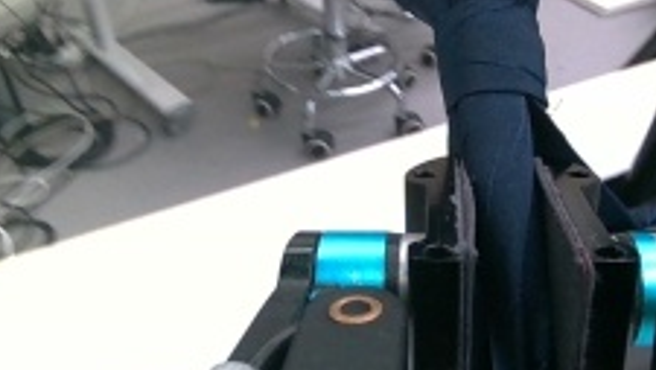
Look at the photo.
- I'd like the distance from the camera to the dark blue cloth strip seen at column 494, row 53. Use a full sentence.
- The distance between the lens and the dark blue cloth strip seen at column 494, row 53 is 0.1m.
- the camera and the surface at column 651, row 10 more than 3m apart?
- No
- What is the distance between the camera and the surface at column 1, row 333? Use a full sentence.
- Relative to the camera, the surface at column 1, row 333 sits at a depth of 0.3m.
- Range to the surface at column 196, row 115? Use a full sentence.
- The surface at column 196, row 115 has a depth from the camera of 1.6m.
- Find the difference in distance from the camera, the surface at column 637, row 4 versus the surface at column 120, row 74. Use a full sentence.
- With the surface at column 120, row 74 set to zero depth, the surface at column 637, row 4 sits at 0.4m.
